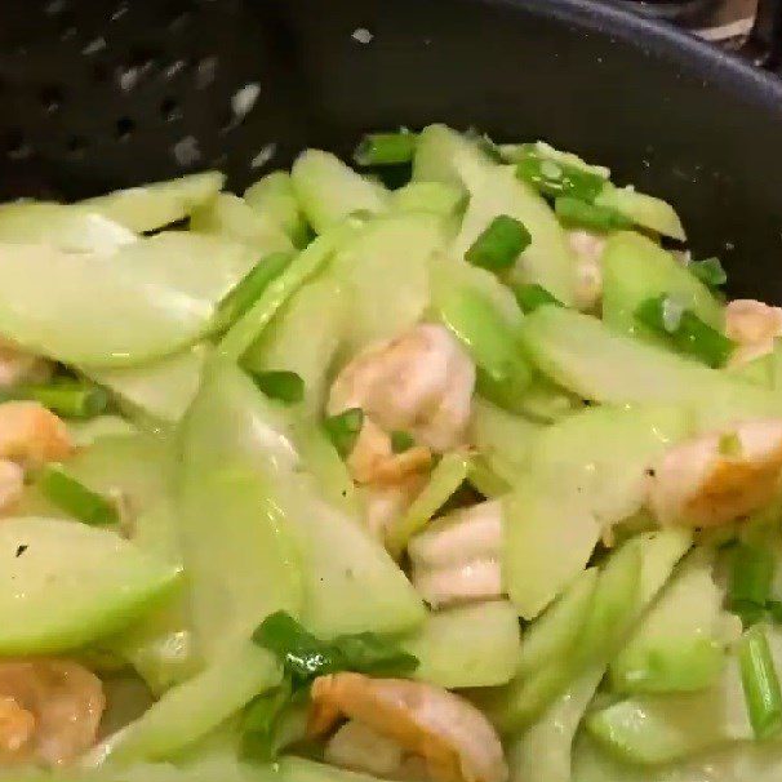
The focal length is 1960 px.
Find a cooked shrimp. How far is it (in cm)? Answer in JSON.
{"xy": [416, 724], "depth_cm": 38.1}
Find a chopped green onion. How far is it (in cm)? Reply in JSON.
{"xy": [329, 653], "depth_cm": 39.1}
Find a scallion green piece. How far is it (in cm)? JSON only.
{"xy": [760, 684], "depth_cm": 39.9}
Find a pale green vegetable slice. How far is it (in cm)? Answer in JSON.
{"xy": [80, 292], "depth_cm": 45.5}
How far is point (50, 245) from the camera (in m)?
0.465
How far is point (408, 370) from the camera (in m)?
0.430
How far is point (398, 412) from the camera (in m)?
0.431
